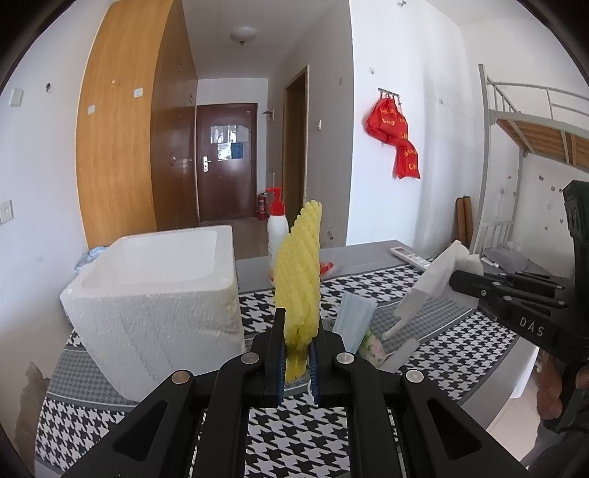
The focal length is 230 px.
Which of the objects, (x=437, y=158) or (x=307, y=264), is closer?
(x=307, y=264)

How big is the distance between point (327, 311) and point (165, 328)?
0.286 metres

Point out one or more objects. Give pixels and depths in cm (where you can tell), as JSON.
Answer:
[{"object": "small floral packet", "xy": [374, 348], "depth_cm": 25.8}, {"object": "blue face mask", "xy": [355, 320], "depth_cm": 27.3}, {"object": "white foam box", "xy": [158, 294], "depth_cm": 14.3}, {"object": "yellow foam net sleeve", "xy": [299, 279]}]

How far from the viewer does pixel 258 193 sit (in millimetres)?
3771

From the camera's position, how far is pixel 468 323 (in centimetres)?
32.7

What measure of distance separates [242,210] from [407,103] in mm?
3106

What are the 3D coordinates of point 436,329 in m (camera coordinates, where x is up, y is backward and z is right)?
(-0.128, -0.324, 0.243)

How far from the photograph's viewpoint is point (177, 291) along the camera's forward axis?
0.147 m

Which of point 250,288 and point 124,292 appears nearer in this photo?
point 124,292

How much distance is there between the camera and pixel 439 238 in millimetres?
1930

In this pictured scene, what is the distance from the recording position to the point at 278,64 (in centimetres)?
242.6

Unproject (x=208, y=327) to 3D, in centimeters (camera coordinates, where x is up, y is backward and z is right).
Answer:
(-5.7, -16.6, -7.0)

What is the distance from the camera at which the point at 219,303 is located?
6.29 inches

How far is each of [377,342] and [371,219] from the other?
1.423 meters

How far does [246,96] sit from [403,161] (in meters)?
3.023

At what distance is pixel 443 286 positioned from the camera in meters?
0.159

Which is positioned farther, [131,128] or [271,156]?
[271,156]

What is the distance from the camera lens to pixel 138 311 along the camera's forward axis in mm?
141
